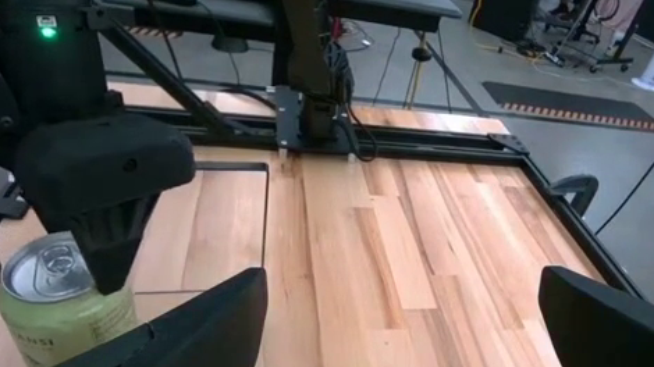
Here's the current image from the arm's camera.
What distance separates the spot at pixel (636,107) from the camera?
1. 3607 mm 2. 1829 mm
1
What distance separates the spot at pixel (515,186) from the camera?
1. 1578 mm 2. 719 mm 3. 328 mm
2
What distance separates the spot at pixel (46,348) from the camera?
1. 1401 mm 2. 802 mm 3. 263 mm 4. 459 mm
3
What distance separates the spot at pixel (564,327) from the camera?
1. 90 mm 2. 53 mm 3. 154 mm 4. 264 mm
1
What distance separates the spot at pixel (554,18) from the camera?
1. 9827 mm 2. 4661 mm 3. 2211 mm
2
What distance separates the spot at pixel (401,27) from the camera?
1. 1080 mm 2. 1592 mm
1
